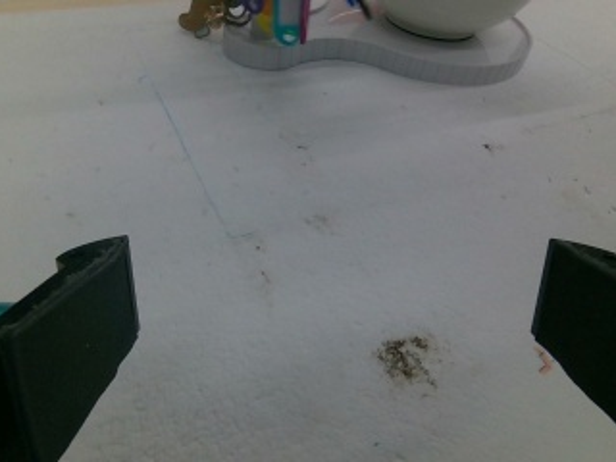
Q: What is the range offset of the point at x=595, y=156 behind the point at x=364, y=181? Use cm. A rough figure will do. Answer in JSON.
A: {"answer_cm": 4}
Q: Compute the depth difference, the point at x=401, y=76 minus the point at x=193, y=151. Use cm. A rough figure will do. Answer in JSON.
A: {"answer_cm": 8}
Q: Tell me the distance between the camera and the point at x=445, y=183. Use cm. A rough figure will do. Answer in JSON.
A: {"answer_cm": 23}
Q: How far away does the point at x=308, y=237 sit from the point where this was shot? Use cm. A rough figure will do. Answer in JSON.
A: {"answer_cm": 19}
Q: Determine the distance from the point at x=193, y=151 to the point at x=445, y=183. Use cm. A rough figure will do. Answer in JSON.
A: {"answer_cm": 14}
